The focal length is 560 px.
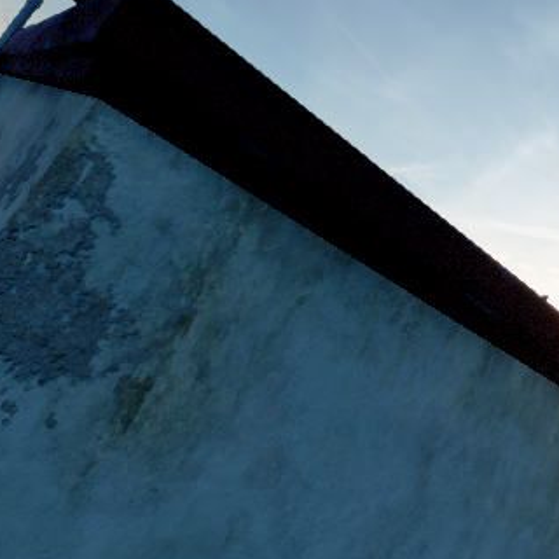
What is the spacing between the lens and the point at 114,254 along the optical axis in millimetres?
1440

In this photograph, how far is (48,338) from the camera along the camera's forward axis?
56.7 inches

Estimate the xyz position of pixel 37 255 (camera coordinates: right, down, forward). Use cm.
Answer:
(-52, -7, 137)

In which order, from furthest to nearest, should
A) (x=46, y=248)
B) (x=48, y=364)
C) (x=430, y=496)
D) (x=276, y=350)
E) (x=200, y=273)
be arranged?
(x=430, y=496) → (x=276, y=350) → (x=200, y=273) → (x=48, y=364) → (x=46, y=248)

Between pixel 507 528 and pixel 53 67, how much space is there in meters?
2.64

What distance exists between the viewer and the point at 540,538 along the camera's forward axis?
2.85 metres

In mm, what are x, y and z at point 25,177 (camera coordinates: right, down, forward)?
(-596, -259, 1453)

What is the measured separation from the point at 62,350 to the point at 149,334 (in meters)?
0.19

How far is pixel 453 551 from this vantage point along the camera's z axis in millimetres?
2493

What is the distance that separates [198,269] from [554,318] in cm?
155

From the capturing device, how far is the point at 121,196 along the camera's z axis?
1.40 m

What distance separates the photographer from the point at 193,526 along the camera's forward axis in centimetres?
181

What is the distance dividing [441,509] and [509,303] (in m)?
0.89

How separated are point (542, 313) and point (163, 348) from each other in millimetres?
1503

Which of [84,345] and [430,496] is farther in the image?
[430,496]

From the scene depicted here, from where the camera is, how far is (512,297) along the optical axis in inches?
81.9

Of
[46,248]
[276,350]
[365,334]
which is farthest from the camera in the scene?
[365,334]

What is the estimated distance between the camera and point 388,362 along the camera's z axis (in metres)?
1.99

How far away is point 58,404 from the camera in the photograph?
1.51 metres

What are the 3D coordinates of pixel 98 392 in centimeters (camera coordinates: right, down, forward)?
(-42, 26, 154)

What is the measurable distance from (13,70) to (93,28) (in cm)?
163

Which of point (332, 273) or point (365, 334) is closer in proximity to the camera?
point (332, 273)

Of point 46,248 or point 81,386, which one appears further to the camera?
point 81,386
